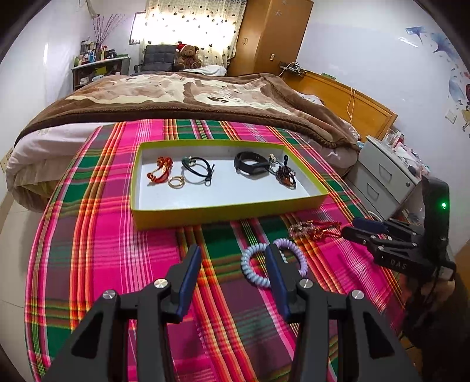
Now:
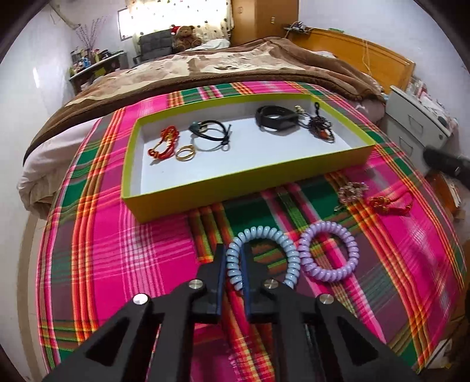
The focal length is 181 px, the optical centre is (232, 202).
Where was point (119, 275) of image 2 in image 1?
[117, 267]
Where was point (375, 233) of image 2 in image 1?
[315, 261]
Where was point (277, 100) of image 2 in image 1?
[255, 148]
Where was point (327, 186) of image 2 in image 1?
[281, 223]
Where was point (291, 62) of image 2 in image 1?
[279, 102]
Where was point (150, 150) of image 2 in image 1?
[149, 174]
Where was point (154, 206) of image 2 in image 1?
[153, 220]
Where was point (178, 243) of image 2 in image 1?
[167, 249]
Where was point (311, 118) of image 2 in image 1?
[280, 167]
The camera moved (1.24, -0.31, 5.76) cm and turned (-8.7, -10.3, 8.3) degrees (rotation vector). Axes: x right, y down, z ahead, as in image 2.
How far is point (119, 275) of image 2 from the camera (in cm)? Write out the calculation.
Match in image 1: (117, 267)
Lens distortion: too large to triangulate
Depth by eye ≈ 11.3 cm
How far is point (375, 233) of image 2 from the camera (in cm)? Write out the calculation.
Match in image 1: (315, 261)
Lens distortion: too large to triangulate
Depth by eye ≈ 13.1 cm
